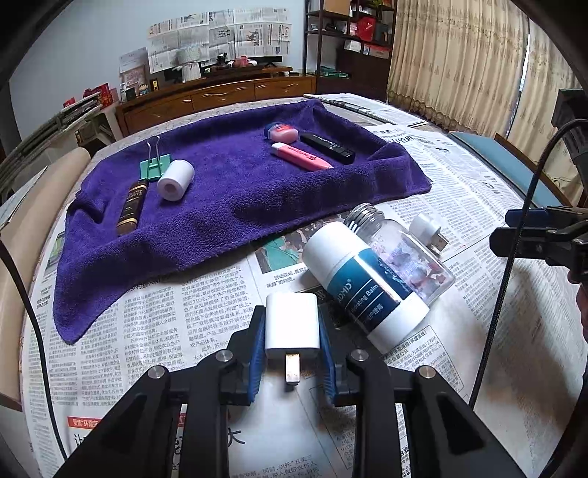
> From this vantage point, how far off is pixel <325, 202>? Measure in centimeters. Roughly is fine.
Around 17 centimeters.
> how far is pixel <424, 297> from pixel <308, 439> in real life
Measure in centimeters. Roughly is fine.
They're about 10 centimeters apart.
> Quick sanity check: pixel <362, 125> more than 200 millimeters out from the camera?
yes
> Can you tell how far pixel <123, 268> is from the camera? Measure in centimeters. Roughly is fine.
Close to 12 centimeters.
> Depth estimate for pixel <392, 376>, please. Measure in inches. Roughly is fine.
Close to 3 inches.
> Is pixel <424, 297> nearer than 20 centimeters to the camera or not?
yes
